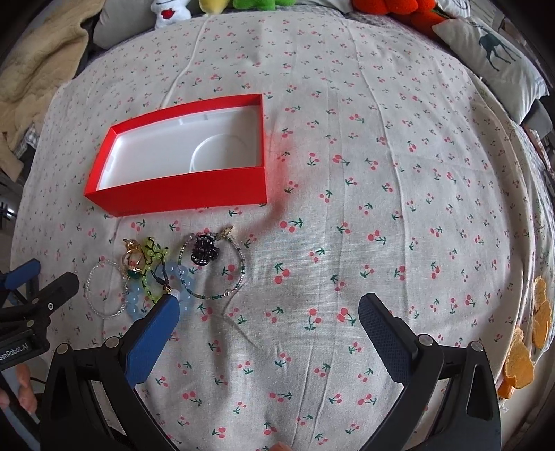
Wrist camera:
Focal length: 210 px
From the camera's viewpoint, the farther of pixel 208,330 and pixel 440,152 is pixel 440,152.
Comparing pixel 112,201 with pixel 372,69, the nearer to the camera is pixel 112,201.
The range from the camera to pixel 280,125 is twenty-two centimetres.
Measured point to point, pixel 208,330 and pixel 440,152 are thirty-four centimetres apart.
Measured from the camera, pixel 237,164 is seventeen centimetres away.
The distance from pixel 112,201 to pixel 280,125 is twenty centimetres.
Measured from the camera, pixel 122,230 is nineteen centimetres away.
